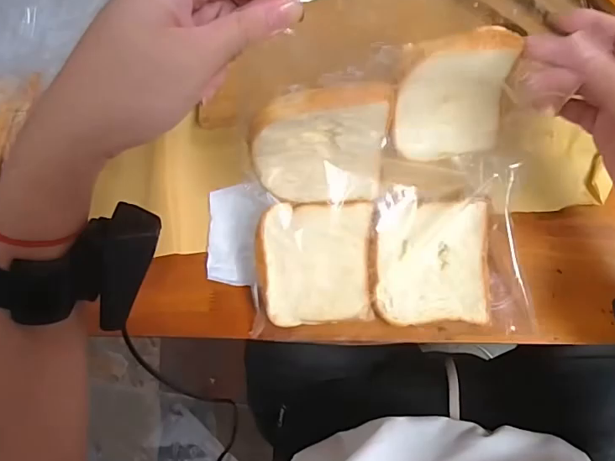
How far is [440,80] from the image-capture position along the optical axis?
0.313 meters

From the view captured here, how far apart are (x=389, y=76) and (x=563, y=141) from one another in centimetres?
18.7

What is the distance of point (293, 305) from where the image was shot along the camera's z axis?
1.290ft

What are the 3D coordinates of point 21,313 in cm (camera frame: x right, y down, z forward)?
(-15.4, 3.4, 24.2)

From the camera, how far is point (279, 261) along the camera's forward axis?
0.392 metres

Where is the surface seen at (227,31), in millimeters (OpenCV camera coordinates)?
(-41, -93, 227)

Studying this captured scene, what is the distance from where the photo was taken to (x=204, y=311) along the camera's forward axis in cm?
42.6

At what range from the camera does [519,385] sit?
0.651 m

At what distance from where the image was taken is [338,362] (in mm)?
559

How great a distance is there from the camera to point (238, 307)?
0.423 metres

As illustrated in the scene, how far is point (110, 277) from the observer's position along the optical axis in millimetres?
272

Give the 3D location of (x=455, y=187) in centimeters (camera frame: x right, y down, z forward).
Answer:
(10.7, -3.3, 36.8)

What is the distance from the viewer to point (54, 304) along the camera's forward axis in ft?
0.831

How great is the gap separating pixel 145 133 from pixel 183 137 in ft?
0.761
